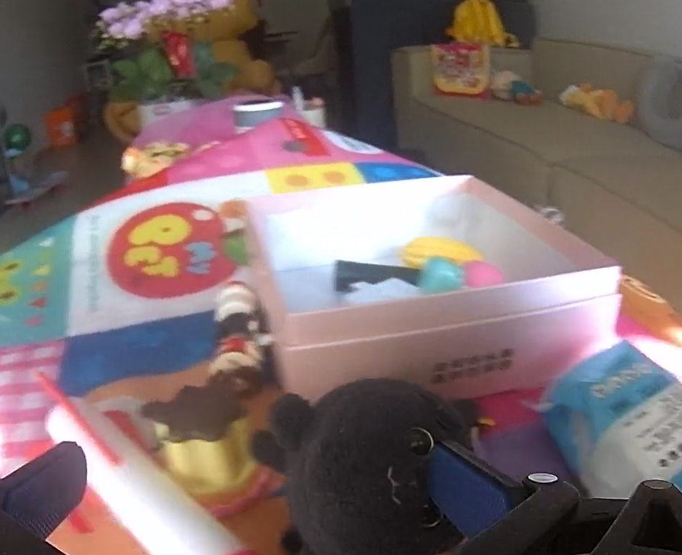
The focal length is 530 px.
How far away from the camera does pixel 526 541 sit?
7.4 cm

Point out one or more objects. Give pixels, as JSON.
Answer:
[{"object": "black plush", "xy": [367, 475]}]

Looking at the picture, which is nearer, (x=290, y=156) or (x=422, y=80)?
(x=290, y=156)

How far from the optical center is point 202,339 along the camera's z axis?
35.1 centimetres

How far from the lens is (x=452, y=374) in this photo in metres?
0.274

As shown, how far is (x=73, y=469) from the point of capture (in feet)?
0.354

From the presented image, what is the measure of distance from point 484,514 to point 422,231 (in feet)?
1.205

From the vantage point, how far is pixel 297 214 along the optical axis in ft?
1.385

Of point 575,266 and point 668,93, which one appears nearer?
point 575,266

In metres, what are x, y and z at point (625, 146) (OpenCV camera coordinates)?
(0.816, -0.375, 1.331)

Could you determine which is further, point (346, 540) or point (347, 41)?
point (347, 41)

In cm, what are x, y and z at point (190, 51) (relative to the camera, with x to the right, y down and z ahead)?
(-40.5, -65.1, 138.4)

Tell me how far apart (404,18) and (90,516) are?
2506 mm

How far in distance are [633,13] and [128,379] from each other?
7.478ft

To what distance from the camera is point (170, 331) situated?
0.363 metres

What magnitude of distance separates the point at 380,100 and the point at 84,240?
2.185 metres

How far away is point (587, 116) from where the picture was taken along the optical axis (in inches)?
65.02

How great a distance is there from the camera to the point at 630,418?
206mm
